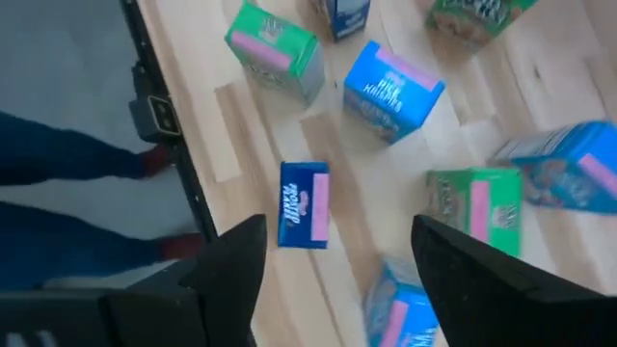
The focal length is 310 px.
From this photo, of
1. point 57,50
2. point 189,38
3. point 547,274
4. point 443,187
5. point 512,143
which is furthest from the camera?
point 57,50

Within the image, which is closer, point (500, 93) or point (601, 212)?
point (601, 212)

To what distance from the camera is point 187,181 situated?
0.394m

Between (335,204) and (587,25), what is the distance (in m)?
0.355

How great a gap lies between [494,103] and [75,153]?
3.128 ft

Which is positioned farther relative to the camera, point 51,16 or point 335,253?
point 51,16

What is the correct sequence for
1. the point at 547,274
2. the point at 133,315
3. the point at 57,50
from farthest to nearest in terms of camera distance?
the point at 57,50 → the point at 547,274 → the point at 133,315

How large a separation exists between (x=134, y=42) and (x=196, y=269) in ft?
1.438

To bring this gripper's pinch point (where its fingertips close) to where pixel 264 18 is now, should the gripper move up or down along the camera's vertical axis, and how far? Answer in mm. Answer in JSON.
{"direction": "up", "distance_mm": 149}

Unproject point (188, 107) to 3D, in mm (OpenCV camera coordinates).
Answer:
(-155, -86, 396)

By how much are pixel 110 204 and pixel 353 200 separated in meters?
1.207

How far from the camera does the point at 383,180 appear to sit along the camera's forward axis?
374mm

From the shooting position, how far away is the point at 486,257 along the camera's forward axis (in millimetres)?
73

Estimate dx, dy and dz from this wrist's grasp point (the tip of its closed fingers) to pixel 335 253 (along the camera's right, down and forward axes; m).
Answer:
(0.019, 0.077, 0.269)

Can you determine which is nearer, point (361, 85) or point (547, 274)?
point (547, 274)

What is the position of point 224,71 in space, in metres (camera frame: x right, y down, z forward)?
(-0.109, -0.129, 0.392)

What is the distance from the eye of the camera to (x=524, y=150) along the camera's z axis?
0.993 feet

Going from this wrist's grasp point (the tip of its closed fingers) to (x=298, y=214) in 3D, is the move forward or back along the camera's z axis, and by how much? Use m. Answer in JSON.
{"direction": "forward", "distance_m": 0.146}

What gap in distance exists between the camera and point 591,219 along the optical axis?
13.92 inches

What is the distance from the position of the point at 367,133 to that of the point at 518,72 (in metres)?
0.188

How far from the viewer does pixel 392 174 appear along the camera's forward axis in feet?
1.224

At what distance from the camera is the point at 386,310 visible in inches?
10.40

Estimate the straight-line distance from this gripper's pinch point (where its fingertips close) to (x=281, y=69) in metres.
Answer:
0.191

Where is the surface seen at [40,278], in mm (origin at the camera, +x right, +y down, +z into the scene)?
(-533, 204, 610)

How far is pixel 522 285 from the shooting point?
0.199ft

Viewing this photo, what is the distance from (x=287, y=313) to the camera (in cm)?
38.2

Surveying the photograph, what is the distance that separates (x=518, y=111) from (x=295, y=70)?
0.900 ft
